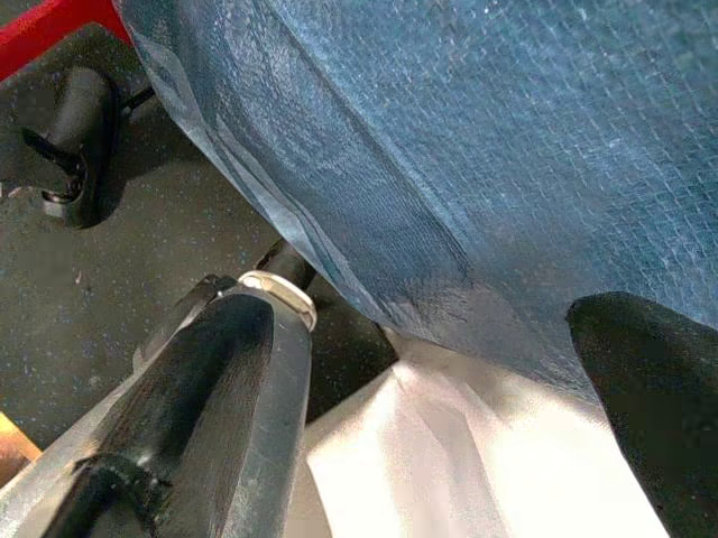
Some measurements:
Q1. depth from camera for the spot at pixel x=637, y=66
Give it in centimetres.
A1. 6.8

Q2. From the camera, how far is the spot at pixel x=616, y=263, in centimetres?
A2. 9.9

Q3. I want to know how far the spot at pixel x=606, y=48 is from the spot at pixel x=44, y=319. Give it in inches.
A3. 27.5

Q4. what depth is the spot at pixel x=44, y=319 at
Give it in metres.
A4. 0.593

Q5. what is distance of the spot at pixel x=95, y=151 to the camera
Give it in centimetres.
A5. 54.5

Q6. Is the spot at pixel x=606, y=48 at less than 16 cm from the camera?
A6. Yes

